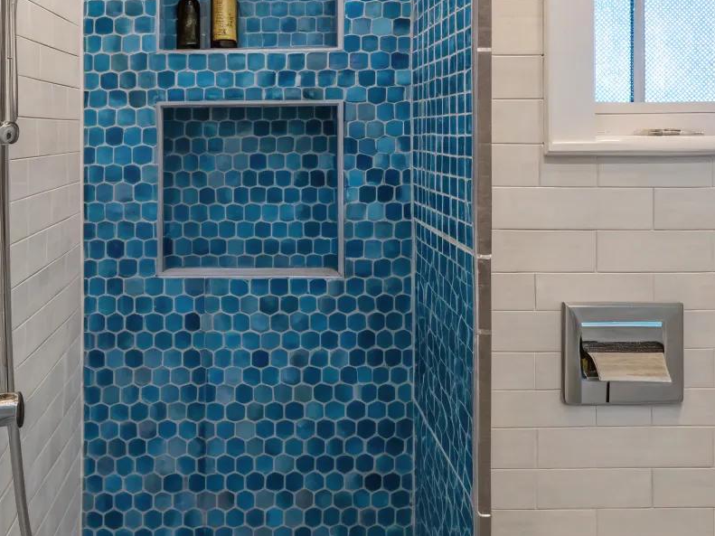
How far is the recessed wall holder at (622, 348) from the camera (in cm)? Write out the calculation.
Endpoints: (561, 354), (683, 354)
True size ~ 20.7 cm
Apparent size = 683 - 561 = 122 px
Focal length ~ 750 px
Distance = focal length * true size / apparent size = 750 * 20.7 / 122 = 127.3 cm
